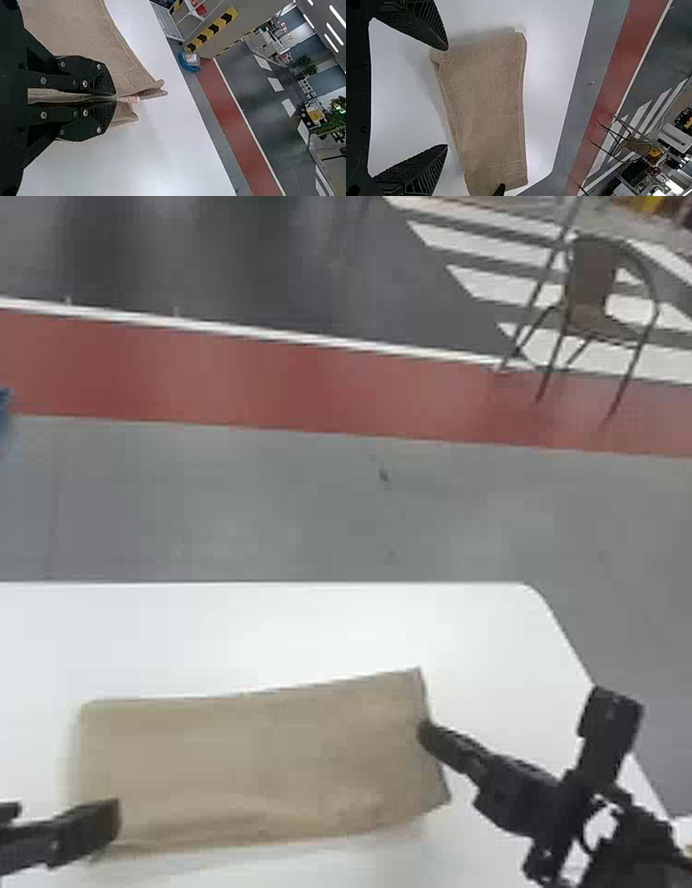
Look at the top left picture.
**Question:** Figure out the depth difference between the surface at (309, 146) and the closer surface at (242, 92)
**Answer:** approx. 7.1 feet

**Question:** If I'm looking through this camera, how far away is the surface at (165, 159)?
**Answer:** approx. 1.0 feet

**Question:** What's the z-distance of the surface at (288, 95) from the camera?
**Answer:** approx. 25.5 feet

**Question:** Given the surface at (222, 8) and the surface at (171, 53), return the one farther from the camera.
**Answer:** the surface at (222, 8)

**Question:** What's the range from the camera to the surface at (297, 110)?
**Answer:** approx. 24.8 feet

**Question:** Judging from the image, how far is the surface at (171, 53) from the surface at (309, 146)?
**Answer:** approx. 22.6 feet

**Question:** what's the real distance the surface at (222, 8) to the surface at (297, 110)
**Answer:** approx. 24.3 feet

